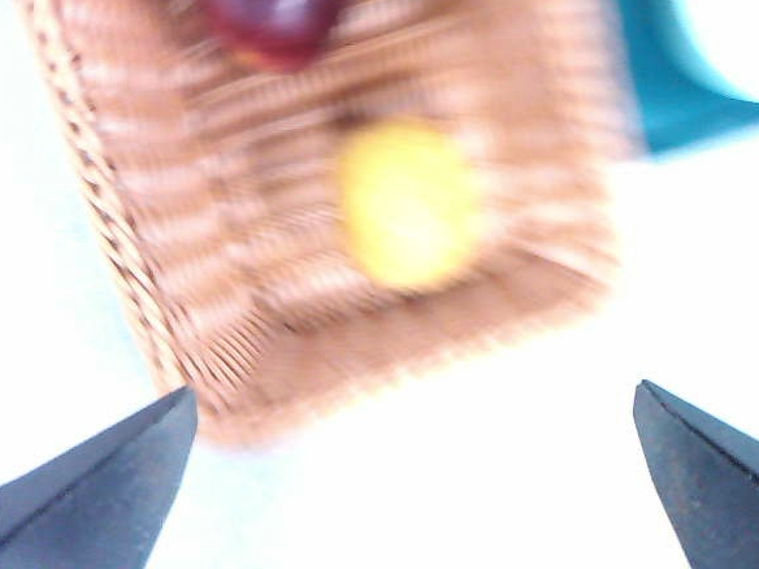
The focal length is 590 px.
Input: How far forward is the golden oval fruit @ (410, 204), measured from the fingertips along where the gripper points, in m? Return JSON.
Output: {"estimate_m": 0.115}
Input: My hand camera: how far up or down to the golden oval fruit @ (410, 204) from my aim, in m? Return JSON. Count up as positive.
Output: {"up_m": 0.011}
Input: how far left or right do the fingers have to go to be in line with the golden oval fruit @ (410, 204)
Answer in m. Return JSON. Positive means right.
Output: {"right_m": -0.004}
